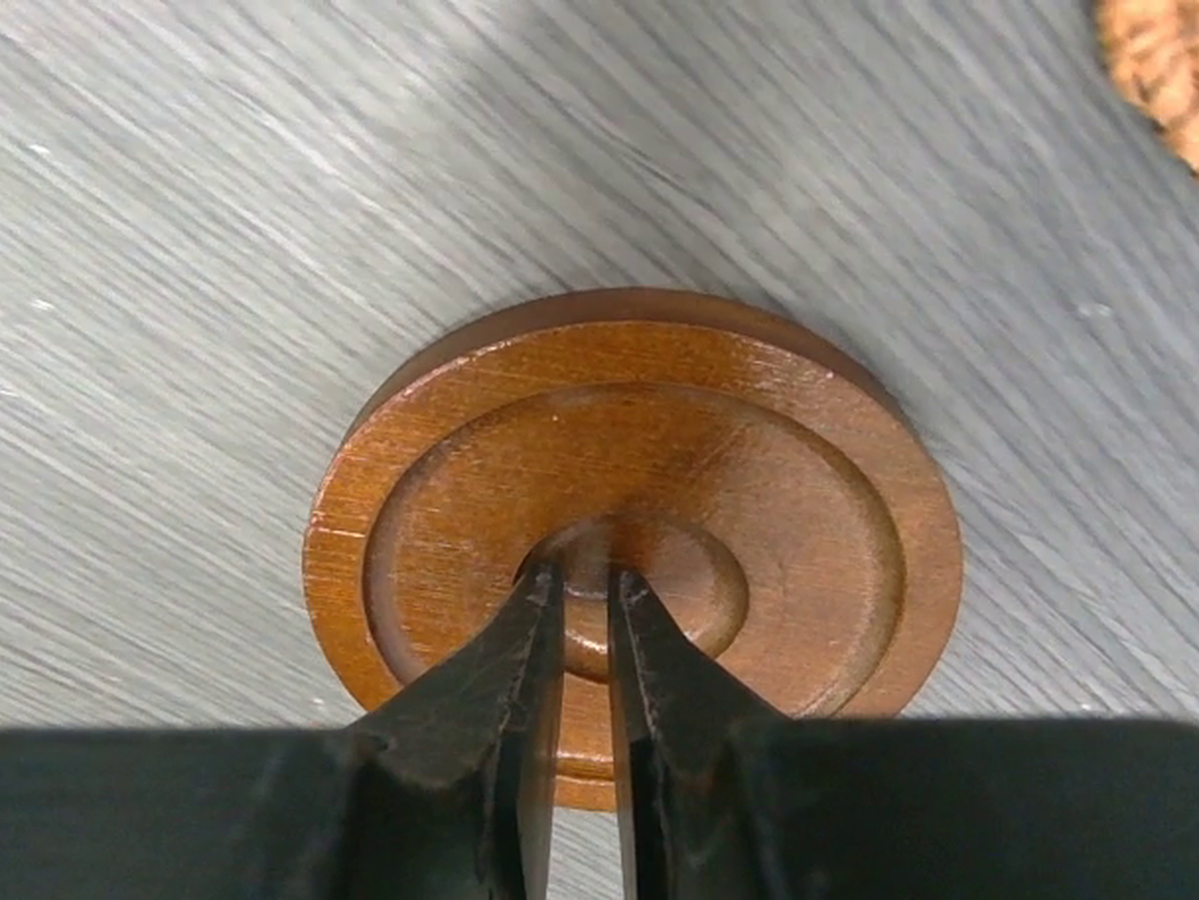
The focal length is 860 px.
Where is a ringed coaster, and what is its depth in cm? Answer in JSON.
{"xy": [641, 429], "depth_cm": 12.8}
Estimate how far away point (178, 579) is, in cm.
15.8
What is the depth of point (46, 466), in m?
0.143
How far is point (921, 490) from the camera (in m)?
0.130
